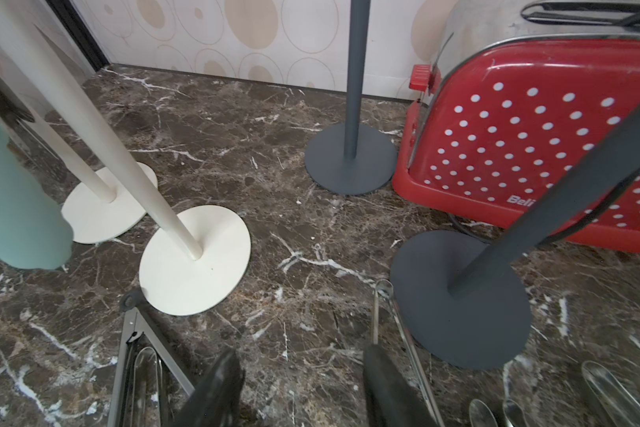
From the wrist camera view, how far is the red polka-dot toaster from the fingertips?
I estimate 9.9 inches.

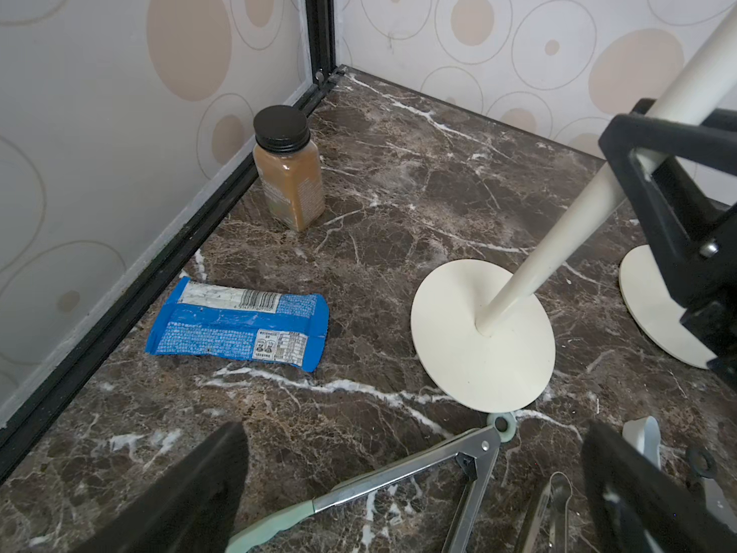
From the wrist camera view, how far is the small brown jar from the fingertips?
I estimate 9.4 inches.

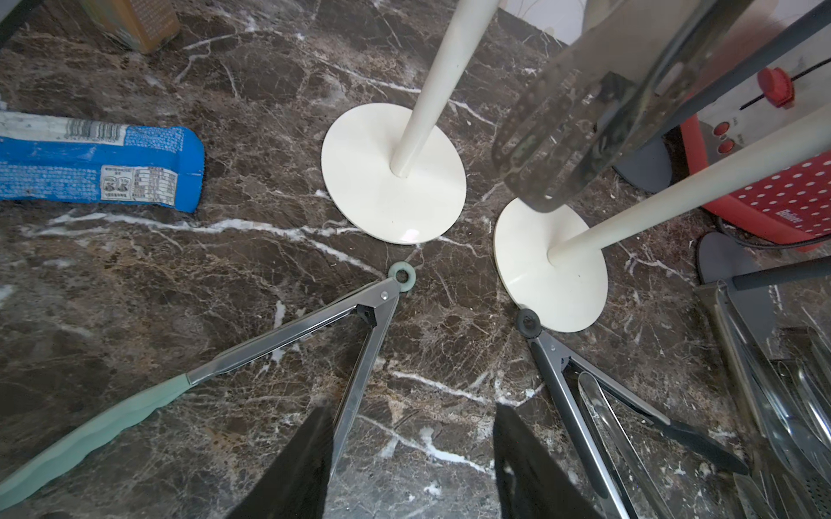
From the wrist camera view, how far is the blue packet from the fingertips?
I estimate 10.0 inches.

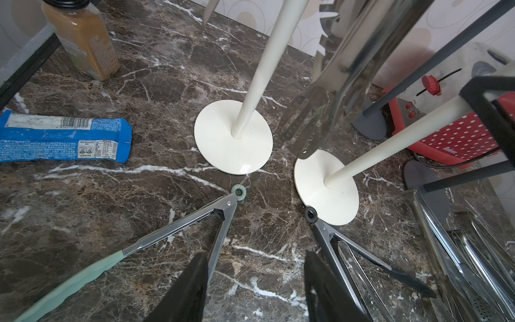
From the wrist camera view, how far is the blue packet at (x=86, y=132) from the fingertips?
I estimate 10.4 inches.

